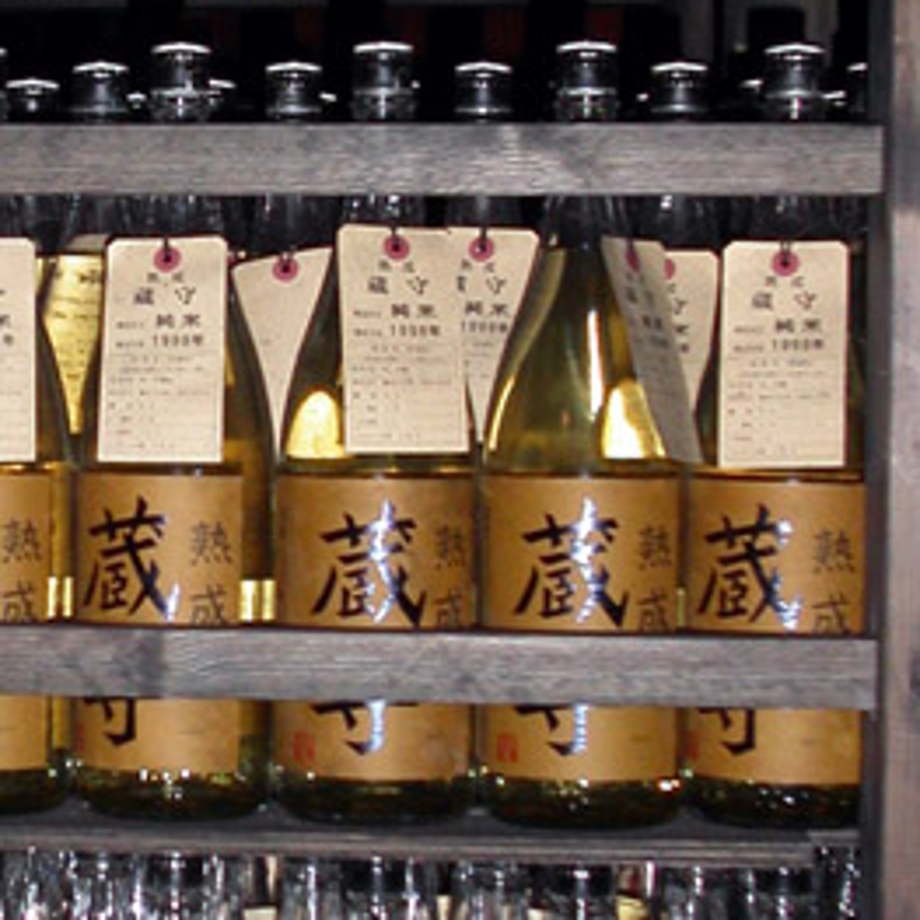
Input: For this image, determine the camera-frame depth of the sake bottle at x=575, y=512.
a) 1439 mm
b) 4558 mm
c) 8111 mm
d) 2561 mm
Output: a
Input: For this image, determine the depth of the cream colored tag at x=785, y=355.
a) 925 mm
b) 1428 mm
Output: b
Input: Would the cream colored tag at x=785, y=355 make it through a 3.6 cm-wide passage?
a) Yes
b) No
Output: b
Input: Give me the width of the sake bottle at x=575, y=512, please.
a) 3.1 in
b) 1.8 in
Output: a
